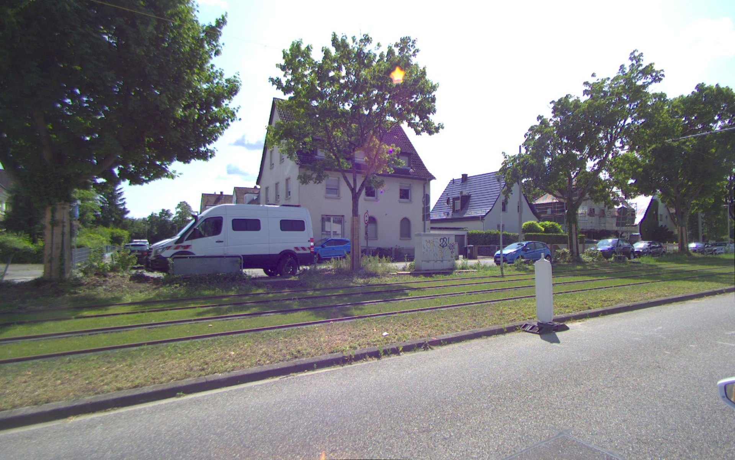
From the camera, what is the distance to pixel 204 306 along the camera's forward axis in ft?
31.5

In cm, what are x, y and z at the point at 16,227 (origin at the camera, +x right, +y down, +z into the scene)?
(-2428, -34, 2586)

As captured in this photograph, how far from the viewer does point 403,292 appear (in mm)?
11269

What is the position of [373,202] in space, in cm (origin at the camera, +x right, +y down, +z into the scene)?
(25, -229, 3006)

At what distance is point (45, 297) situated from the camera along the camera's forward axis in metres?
10.0

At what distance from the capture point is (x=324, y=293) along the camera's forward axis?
37.4 ft

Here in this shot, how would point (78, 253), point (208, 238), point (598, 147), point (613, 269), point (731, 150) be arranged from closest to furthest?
point (208, 238), point (613, 269), point (78, 253), point (598, 147), point (731, 150)

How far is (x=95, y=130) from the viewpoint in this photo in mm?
10390

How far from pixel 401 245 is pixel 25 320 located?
25298mm

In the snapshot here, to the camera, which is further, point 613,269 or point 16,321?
point 613,269

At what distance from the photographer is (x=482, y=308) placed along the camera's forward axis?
8.56 meters

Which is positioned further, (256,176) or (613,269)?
(256,176)

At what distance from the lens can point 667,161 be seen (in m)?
29.8

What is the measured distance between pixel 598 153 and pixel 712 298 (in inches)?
688

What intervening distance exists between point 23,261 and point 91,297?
1712 cm

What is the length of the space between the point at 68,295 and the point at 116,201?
78.2 meters

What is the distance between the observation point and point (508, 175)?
23.1 meters

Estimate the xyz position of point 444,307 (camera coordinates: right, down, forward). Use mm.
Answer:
(1736, 1669, 8806)

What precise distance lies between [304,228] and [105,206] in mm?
76932

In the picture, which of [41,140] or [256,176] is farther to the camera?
[256,176]

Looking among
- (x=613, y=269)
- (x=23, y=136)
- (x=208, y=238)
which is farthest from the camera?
(x=613, y=269)

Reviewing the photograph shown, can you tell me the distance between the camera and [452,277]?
1516cm

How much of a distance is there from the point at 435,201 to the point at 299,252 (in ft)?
118
